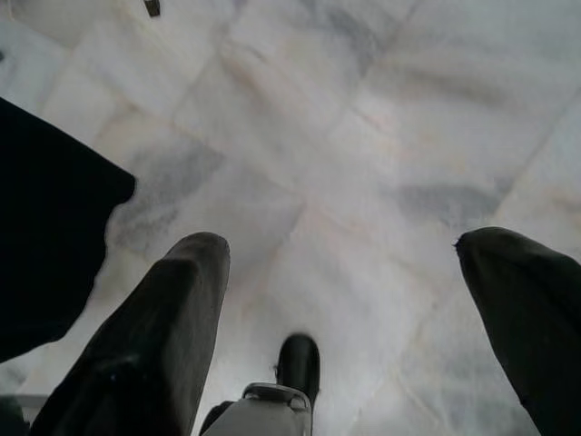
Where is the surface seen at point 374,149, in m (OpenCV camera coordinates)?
(0.155, -0.117, 0.675)

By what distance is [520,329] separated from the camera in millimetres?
76

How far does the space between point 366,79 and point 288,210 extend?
0.949 feet

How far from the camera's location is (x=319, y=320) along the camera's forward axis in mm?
641

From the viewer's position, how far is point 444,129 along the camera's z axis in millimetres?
669

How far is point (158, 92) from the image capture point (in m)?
0.728

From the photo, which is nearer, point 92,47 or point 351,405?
point 351,405

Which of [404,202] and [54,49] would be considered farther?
[54,49]

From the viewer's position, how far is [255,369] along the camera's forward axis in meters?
0.636

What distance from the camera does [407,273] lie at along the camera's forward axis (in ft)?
2.109

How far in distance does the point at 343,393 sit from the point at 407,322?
0.165 metres

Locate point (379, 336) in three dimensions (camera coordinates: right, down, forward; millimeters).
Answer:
(155, 215, 631)

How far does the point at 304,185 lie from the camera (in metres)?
0.677

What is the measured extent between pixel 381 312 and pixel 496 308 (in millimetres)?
582

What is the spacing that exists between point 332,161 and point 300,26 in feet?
0.906

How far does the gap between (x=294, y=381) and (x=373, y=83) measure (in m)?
0.550

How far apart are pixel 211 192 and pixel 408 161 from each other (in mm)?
373

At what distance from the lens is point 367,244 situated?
653 mm

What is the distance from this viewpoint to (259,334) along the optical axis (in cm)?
64.4

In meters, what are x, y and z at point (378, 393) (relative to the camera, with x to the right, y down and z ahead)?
(0.150, 0.309, 0.619)
